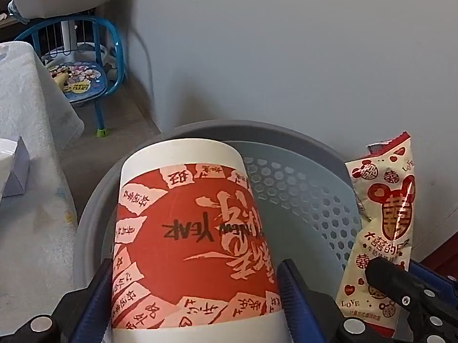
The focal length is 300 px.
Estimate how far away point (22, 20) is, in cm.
83.4
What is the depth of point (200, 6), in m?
0.498
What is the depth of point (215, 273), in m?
0.086
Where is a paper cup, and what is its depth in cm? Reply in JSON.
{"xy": [197, 316], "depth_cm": 8.0}
